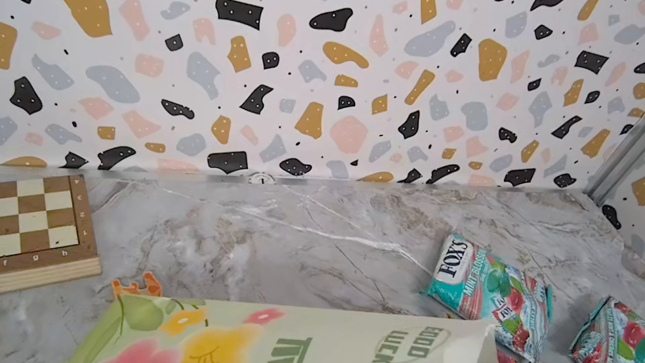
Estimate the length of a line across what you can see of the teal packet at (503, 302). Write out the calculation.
Physical size ≈ 14.4 cm
Edge pixels: (437, 263), (546, 329)
Size in the image = √((546 − 437)² + (329 − 263)²) = 127 px
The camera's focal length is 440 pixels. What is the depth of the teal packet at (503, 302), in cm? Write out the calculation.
Distance from the camera = focal length × physical size / size in the image = 440 × 14.4 / 127 = 49.9 cm
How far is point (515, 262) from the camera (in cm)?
61.6
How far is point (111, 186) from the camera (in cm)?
55.4
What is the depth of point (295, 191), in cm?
61.9
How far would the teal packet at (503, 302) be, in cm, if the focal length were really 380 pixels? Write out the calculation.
Distance from the camera = focal length × physical size / size in the image = 380 × 14.4 / 127 = 43.1 cm
